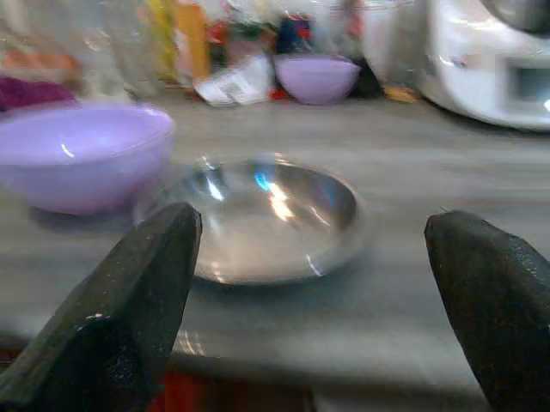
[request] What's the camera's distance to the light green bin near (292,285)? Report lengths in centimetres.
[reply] Not in the image
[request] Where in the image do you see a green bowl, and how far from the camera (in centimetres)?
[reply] Not in this picture
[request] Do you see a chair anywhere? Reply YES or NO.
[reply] NO
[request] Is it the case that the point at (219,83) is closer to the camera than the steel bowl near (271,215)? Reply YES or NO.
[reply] NO
